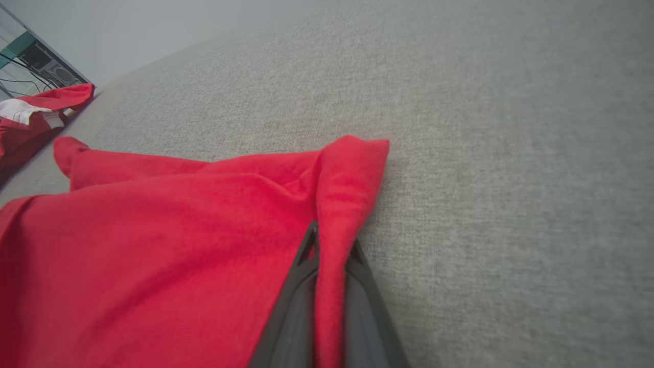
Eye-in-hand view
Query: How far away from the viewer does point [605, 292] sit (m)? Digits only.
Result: 0.062
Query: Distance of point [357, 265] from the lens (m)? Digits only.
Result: 0.073
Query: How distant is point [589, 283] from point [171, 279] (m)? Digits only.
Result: 0.132
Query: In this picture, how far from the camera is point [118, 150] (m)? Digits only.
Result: 0.209
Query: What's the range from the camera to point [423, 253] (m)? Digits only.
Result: 0.082
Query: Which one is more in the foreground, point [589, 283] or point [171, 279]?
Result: point [589, 283]
